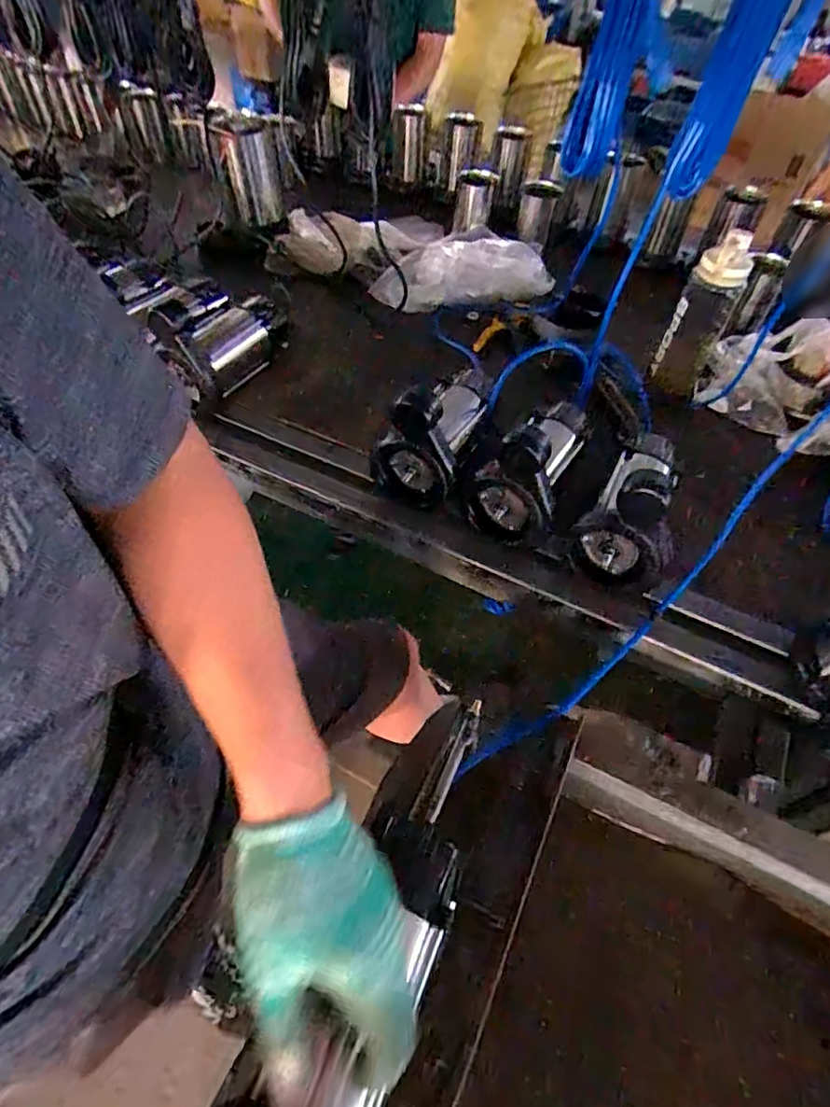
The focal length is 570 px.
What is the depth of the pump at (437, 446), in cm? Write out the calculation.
Edge pixels: (467, 368), (409, 504)
Actual size ≈ 20.4 cm
Apparent size = √((467 − 409)² + (504 − 368)²) = 148 px
Depth = focal length × actual size ÷ apparent size = 570 × 20.4 ÷ 148 = 78.6 cm
